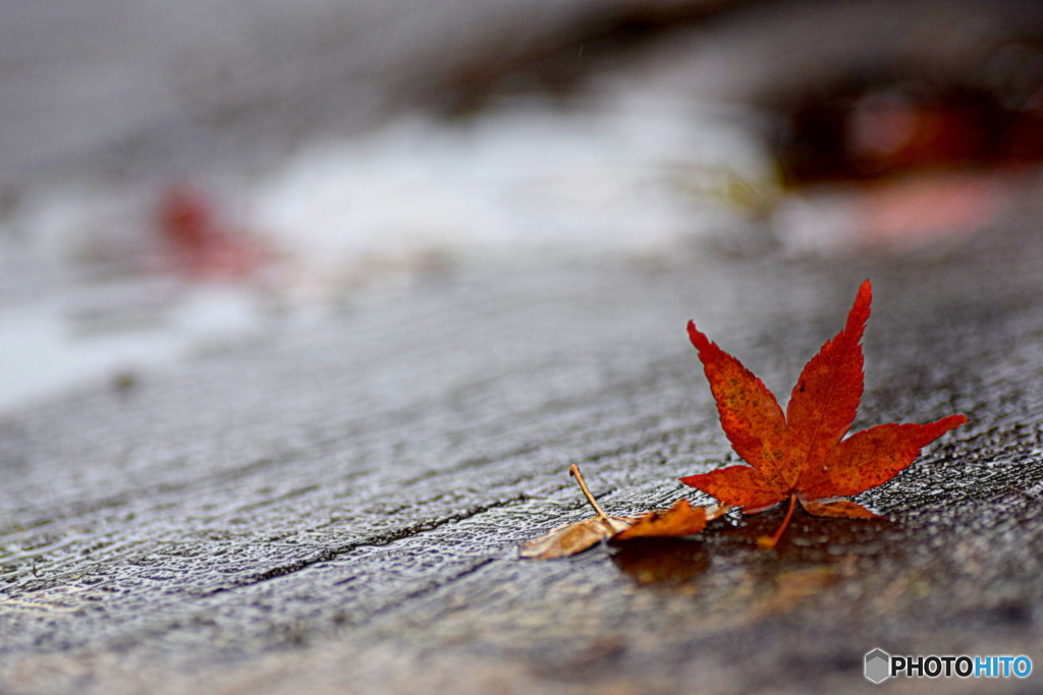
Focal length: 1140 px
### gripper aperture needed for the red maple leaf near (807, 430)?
Somewhere near 0.046 m.

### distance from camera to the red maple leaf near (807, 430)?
The depth is 0.183 m.

